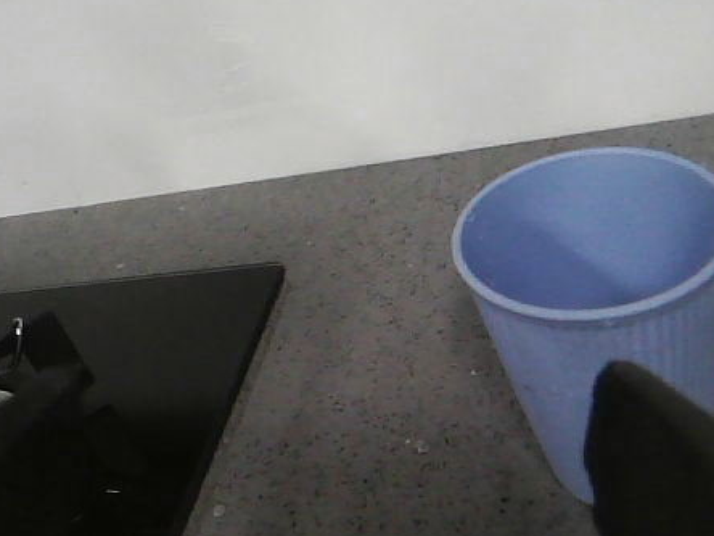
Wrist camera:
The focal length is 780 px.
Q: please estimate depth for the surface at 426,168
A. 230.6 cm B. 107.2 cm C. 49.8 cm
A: C.
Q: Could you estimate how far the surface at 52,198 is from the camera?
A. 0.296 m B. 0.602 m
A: B.
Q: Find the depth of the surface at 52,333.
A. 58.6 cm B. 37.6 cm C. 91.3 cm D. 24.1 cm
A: B.
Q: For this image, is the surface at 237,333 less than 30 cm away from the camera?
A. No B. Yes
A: A.
